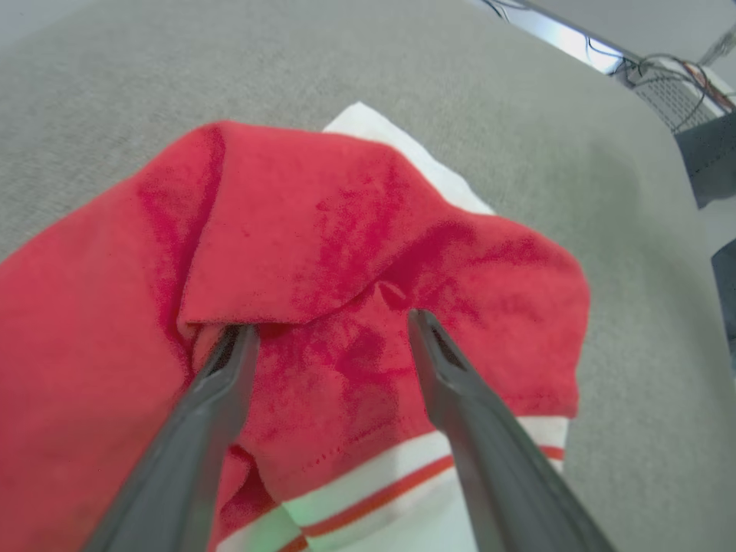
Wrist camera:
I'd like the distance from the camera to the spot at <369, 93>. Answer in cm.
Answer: 22.7 cm.
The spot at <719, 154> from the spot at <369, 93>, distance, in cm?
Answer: 119.6 cm.
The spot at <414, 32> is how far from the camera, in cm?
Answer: 29.0 cm.
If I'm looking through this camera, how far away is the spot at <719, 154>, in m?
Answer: 0.995 m.
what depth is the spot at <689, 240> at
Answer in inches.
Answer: 10.3 in.
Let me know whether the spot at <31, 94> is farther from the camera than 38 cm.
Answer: No.
